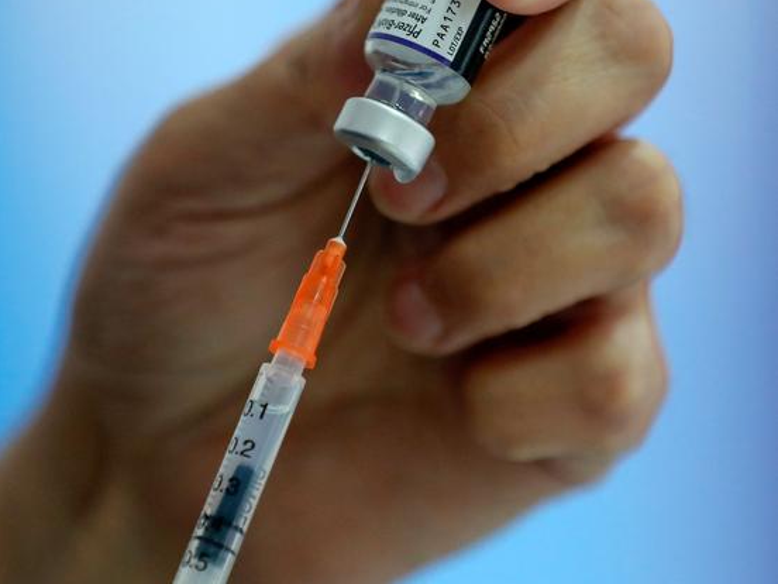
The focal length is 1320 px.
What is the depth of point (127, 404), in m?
0.251
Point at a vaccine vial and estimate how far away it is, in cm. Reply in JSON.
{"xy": [419, 54], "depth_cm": 17.2}
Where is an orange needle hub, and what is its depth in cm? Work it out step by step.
Location: (312, 305)
Opposite edges: (292, 354), (338, 237)
Apparent span = √((338 - 292)² + (354 - 237)²) = 126 px
Actual span ≈ 1.7 cm
Distance = focal length · actual span / apparent span = 1320 · 1.7 / 126 = 17.8 cm
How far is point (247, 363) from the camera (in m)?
0.249
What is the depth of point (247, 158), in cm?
22.9
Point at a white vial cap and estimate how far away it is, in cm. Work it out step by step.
Location: (385, 136)
Opposite edges: (343, 112), (427, 160)
Apparent span = √((427 - 343)² + (160 - 112)²) = 97 px
Actual span ≈ 1.3 cm
Distance = focal length · actual span / apparent span = 1320 · 1.3 / 97 = 17.7 cm
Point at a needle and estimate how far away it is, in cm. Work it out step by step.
Location: (354, 202)
Opposite edges: (340, 239), (369, 161)
Apparent span = √((369 - 340)² + (239 - 161)²) = 83 px
Actual span ≈ 1.2 cm
Distance = focal length · actual span / apparent span = 1320 · 1.2 / 83 = 19.1 cm
